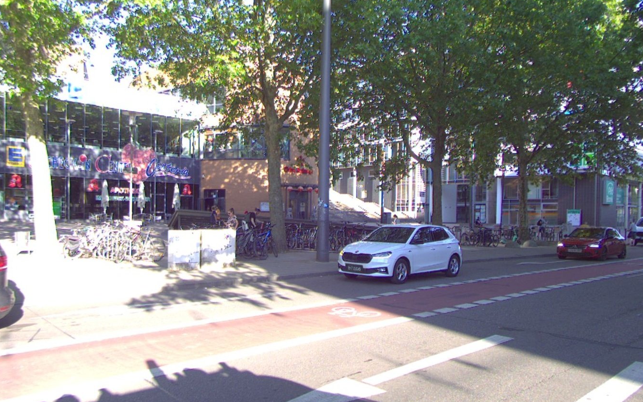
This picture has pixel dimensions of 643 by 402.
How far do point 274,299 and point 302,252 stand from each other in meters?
8.90

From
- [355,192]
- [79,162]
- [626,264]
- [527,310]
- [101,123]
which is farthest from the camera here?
[355,192]

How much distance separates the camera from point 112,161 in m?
39.8

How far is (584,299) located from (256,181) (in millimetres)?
37342

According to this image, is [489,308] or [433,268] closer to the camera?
[489,308]

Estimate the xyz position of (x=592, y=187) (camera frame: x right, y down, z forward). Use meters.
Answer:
(29.56, -1.35, 56.62)

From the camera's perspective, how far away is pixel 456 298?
9592 mm

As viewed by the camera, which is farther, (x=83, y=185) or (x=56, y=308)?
(x=83, y=185)

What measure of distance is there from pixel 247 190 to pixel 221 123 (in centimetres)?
1833

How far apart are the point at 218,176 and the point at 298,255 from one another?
1193 inches

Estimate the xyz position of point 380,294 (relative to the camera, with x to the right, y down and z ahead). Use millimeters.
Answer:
(1190, 1841, 9881)

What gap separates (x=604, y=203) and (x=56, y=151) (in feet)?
186

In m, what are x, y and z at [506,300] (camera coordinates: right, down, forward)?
(3.47, 1.82, 9.48)

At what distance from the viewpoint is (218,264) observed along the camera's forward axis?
12854 millimetres

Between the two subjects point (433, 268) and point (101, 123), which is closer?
point (433, 268)

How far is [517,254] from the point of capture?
21827mm

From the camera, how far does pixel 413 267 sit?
40.2 feet

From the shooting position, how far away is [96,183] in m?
38.7

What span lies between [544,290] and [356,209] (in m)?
55.8

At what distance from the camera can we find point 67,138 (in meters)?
36.3

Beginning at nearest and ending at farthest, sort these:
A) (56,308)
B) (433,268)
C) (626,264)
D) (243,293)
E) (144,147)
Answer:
(56,308)
(243,293)
(433,268)
(626,264)
(144,147)

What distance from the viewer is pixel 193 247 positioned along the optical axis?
12.3m

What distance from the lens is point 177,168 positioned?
44.2 m
